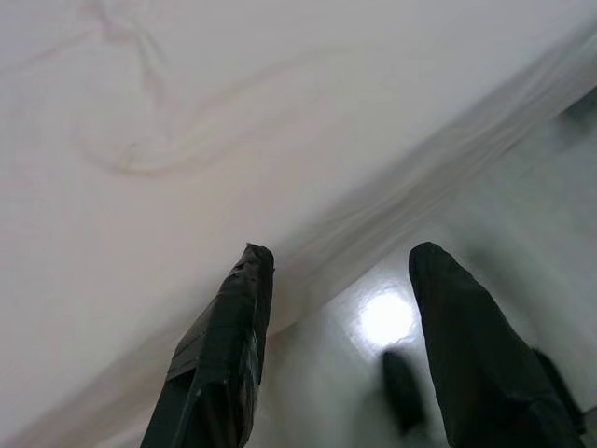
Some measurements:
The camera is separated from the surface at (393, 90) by 31.8 cm.
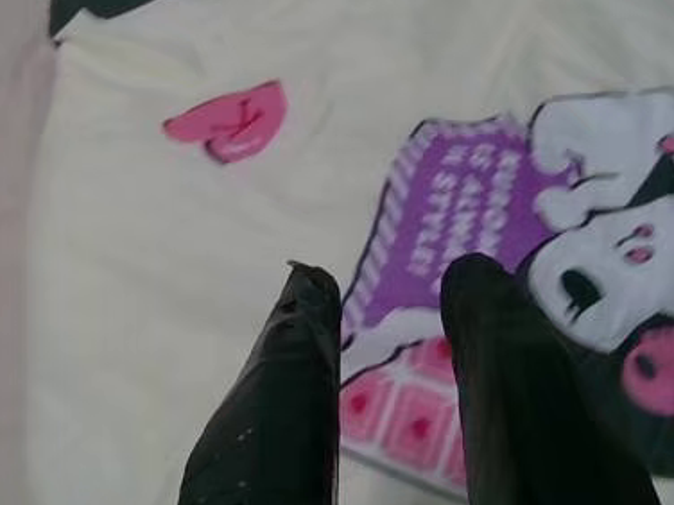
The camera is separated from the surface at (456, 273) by 10.6 cm.
